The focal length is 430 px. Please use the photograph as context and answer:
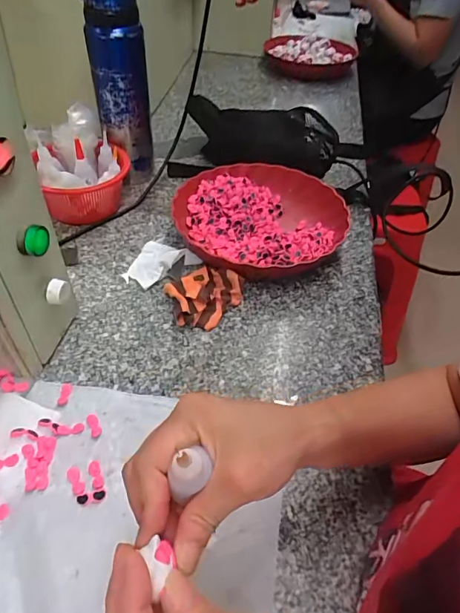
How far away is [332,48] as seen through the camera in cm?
117.4

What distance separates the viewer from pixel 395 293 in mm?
1228

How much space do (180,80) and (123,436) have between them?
0.956 m

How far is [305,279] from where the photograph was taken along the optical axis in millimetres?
579

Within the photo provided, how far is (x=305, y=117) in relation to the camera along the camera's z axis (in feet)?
2.488

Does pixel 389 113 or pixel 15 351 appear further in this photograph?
pixel 389 113

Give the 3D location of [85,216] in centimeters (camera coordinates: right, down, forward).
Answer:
(-21.6, -13.5, 64.4)

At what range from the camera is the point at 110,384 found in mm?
451

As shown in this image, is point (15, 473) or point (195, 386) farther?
point (195, 386)

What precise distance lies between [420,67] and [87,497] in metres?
1.501

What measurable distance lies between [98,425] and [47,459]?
5.1 cm

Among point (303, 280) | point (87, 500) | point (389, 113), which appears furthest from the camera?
point (389, 113)

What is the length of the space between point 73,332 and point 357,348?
33.1cm

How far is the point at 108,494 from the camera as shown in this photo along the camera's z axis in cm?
37.0

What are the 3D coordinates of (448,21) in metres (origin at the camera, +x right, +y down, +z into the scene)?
(0.586, -0.763, 1.153)

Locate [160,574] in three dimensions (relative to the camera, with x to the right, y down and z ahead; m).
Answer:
(-0.034, 0.131, 0.210)

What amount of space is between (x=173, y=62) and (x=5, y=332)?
108.4 centimetres

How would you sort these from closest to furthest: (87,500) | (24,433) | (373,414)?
1. (373,414)
2. (87,500)
3. (24,433)

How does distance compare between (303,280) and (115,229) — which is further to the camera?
(115,229)

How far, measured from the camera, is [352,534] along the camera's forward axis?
36.1 centimetres

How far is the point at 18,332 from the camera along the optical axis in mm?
398

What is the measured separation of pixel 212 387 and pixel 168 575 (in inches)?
9.85

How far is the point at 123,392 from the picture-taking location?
443 millimetres
